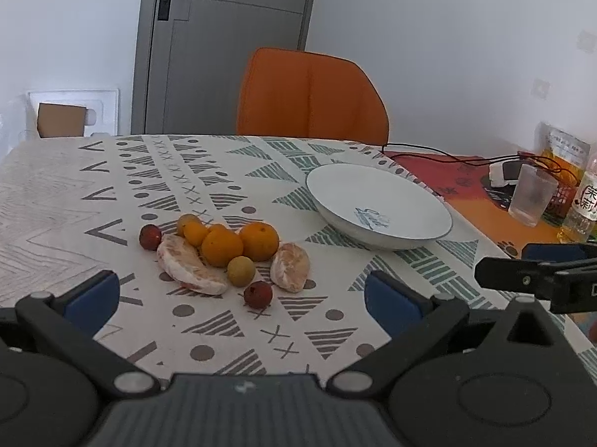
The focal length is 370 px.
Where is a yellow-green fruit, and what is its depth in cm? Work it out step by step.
Position in the image: (240, 270)
Edge pixels: (241, 256), (241, 288)
Span in the image = 288 − 256 = 32 px
True span ≈ 2.9 cm
Depth = focal length × true span / span in the image = 370 × 2.9 / 32 = 33.5 cm
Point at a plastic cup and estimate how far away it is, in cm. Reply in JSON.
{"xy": [532, 194], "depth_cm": 55.2}
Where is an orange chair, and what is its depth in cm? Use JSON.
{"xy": [311, 99], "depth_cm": 103.5}
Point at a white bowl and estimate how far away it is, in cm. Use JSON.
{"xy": [379, 205], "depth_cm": 51.9}
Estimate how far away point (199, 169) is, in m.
0.55
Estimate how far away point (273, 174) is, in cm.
56.7
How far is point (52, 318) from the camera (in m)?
0.08
